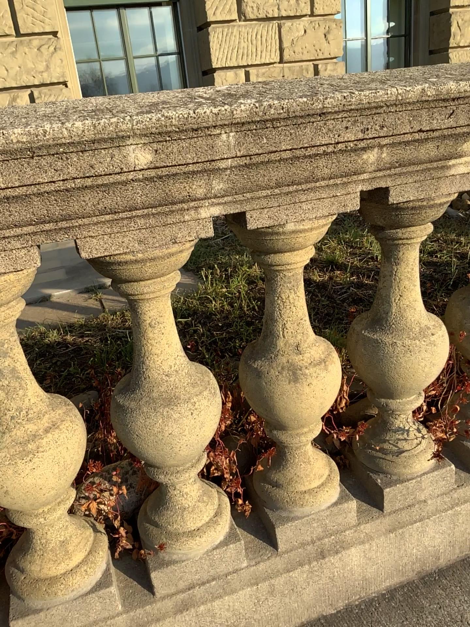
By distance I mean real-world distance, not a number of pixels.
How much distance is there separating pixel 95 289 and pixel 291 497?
156cm

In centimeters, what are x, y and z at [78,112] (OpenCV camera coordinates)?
(-19, -24, 64)

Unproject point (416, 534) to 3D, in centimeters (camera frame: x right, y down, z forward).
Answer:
(41, 51, 116)

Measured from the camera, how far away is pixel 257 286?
6.77 feet

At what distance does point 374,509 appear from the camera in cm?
113

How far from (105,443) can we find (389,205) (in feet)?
2.51

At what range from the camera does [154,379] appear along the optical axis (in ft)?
2.93

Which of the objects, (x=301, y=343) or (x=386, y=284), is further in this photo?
(x=386, y=284)

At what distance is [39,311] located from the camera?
219 cm

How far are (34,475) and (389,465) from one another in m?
0.73

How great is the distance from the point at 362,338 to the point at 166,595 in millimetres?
632

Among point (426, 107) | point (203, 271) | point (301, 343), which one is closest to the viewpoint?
point (426, 107)

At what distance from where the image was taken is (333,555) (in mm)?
1099

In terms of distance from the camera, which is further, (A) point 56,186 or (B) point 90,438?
(B) point 90,438

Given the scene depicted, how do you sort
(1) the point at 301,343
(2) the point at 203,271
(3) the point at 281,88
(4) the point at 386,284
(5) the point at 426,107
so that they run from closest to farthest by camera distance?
(3) the point at 281,88, (5) the point at 426,107, (1) the point at 301,343, (4) the point at 386,284, (2) the point at 203,271

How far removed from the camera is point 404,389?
42.3 inches

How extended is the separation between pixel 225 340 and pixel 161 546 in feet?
2.75

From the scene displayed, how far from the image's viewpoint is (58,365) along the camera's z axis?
1686mm

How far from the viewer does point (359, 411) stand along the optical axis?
127 cm

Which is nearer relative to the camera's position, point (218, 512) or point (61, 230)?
point (61, 230)

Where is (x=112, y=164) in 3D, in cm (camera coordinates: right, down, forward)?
(-15, -18, 64)

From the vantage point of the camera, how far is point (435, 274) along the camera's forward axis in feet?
6.76

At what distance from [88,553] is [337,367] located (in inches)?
22.8
